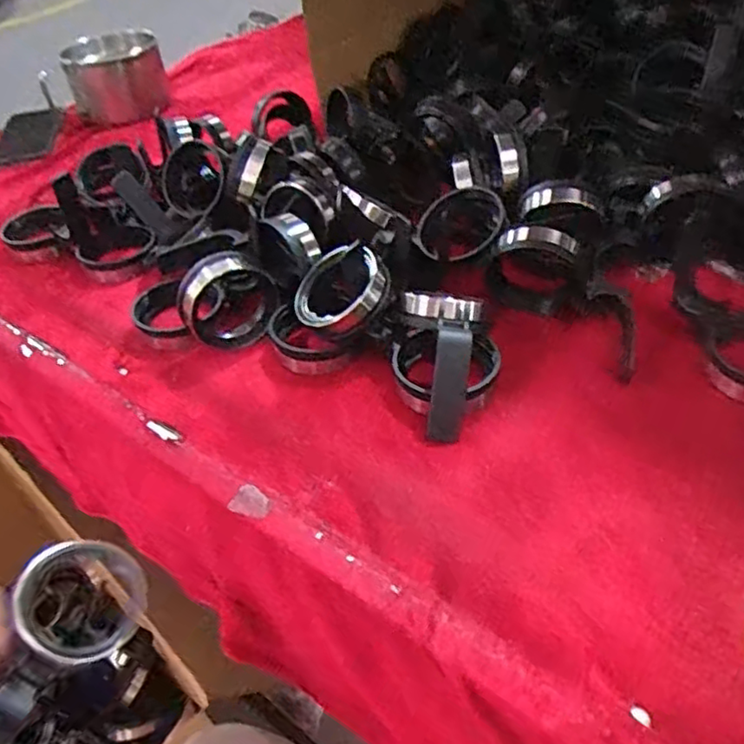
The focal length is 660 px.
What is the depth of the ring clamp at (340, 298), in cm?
48.0
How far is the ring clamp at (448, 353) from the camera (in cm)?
44.8
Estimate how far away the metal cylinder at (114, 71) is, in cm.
89.4
